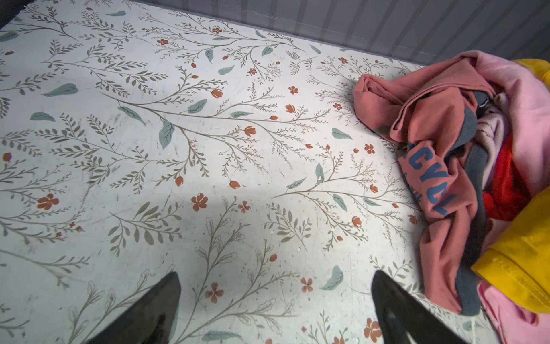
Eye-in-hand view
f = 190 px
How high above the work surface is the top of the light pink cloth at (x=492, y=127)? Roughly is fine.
Roughly 85 millimeters.
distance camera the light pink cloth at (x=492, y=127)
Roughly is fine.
Roughly 216 millimeters.
